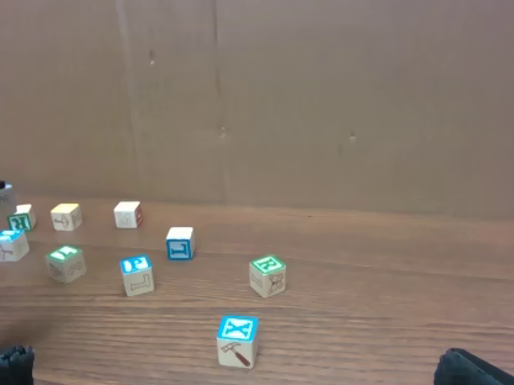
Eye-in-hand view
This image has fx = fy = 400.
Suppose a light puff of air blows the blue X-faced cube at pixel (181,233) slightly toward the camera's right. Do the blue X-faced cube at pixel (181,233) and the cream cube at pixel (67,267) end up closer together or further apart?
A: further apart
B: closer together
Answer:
A
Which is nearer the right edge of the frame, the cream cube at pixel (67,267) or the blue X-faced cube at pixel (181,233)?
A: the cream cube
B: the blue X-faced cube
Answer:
B
